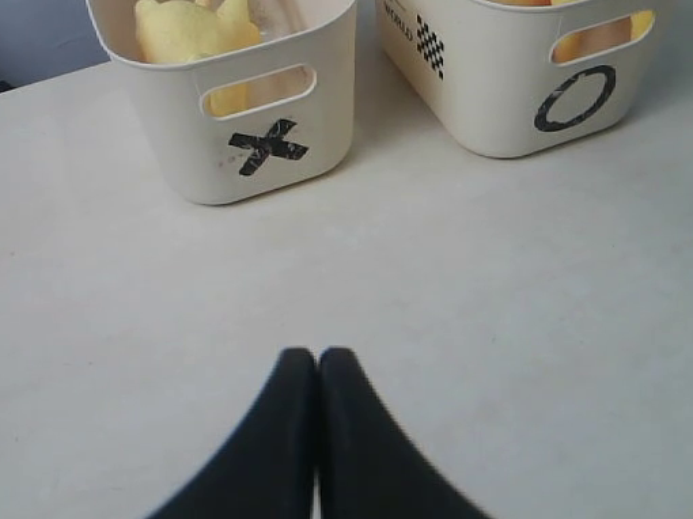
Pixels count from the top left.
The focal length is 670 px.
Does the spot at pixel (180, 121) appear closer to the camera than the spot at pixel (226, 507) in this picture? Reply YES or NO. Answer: NO
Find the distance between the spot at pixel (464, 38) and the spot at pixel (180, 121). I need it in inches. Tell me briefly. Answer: approx 8.1 inches
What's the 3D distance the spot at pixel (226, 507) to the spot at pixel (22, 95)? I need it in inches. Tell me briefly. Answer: Around 25.4 inches, point to point.
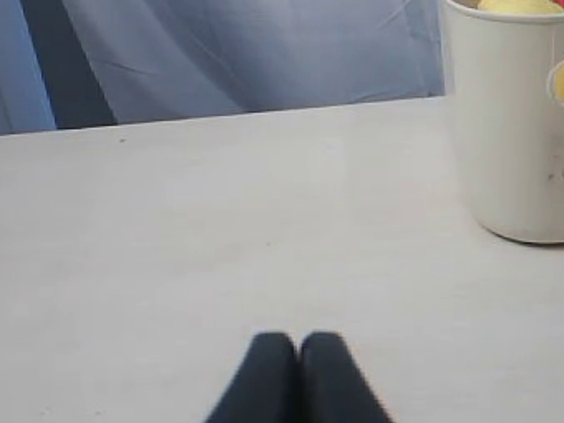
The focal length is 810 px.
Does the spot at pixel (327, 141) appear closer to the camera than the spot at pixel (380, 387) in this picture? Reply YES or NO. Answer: NO
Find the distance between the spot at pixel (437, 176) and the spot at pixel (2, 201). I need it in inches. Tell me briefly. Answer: approx 12.6 inches
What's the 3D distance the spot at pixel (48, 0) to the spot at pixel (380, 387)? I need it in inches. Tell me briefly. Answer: Around 29.4 inches, point to point.
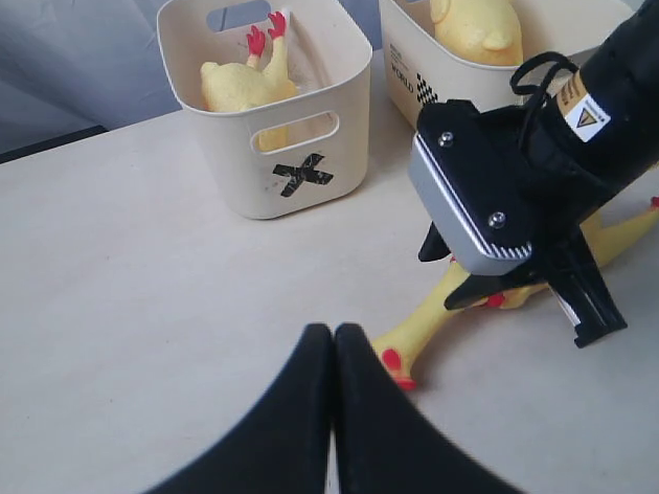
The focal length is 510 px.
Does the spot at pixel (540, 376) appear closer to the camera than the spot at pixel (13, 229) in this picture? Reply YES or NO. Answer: YES
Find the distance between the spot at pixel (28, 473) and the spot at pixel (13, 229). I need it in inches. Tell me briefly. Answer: approx 10.6 inches
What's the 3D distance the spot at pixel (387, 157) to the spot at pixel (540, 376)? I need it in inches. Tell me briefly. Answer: Around 10.9 inches, point to point.
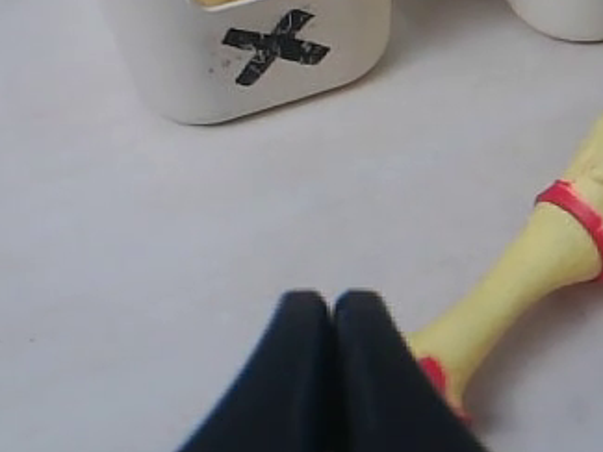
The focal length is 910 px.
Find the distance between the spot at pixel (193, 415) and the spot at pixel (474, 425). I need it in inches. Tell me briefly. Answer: approx 4.9 inches
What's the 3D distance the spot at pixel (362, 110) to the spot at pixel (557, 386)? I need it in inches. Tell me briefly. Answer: Around 7.5 inches, point to point.
